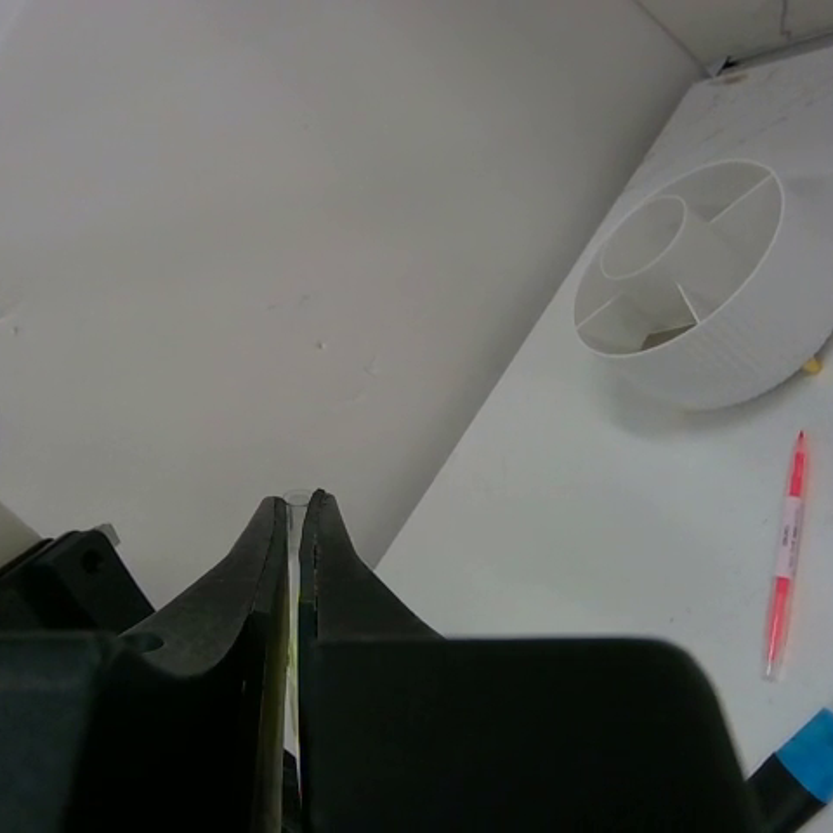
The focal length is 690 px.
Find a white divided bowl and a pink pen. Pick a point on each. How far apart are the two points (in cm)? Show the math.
White divided bowl: pixel (715, 290), depth ≈ 41.2 cm
Pink pen: pixel (793, 507), depth ≈ 38.4 cm
Offset in the image plane ≈ 13.1 cm
Depth offset = 41.2 - 38.4 = 2.8 cm
Straight-line distance = √(offset in the image plane² + depth offset²) = √(13.1² + 2.8²) = 13.4 cm
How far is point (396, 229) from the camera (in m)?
0.687
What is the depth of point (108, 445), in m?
0.671
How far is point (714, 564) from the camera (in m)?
0.409
